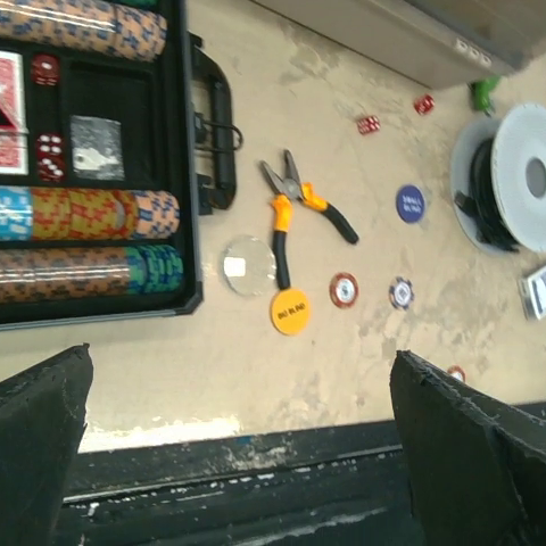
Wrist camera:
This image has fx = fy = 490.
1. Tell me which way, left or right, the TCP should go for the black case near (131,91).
left
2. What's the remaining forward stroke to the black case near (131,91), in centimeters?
32.0 cm
